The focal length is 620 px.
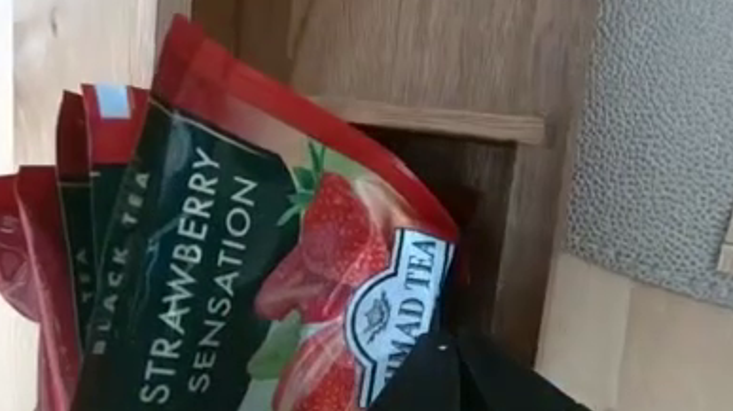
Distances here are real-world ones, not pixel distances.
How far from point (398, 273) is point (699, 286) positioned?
0.069 m

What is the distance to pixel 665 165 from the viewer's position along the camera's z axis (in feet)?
0.419

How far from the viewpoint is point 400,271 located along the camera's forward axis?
103 millimetres

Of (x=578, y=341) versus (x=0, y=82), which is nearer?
(x=578, y=341)

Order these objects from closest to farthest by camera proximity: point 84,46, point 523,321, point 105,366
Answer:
point 105,366 → point 523,321 → point 84,46

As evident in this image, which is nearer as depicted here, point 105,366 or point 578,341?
point 105,366

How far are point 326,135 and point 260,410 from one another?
0.146 ft

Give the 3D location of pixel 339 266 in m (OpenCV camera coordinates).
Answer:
(-0.004, 0.010, 0.100)

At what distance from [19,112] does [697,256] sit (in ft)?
0.617

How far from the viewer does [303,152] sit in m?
0.097

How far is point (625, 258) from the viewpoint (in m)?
0.131

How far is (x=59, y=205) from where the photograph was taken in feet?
0.301

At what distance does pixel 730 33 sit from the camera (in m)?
0.122

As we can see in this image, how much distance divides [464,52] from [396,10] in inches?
0.74

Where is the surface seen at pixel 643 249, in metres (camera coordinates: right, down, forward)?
(0.060, 0.009, 0.130)

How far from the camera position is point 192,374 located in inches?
3.58

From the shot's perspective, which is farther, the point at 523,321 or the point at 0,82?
the point at 0,82

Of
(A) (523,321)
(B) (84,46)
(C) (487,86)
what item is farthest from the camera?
(B) (84,46)

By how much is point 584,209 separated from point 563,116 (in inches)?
1.14

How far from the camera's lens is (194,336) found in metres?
0.091

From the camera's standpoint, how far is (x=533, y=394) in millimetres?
75

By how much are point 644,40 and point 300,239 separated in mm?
85

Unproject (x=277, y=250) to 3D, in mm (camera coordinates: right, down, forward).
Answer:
(-14, 7, 96)
